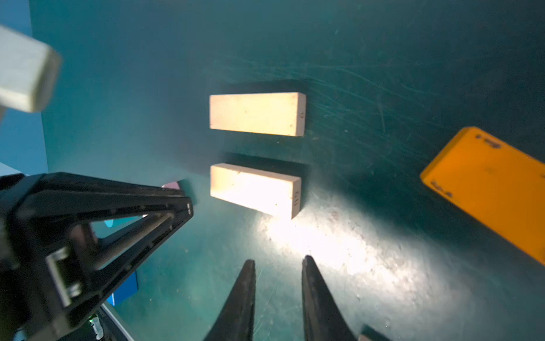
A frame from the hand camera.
How much distance separates the camera from the surface at x=377, y=230 (centimetres)? Return JSON.
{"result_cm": 11.8}
Estimate the camera's range to the orange bar at x=493, y=189. Report lengths in centimetres. Return JSON.
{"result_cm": 7.9}
Quick check: how far is the surface at x=176, y=273 from the orange bar at x=493, y=189 (centimetres)? Return JSON.
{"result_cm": 27.6}
Give the range difference of the surface at x=195, y=118 relative to the surface at x=275, y=142. Report lengths in centimetres. Return JSON.
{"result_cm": 3.9}
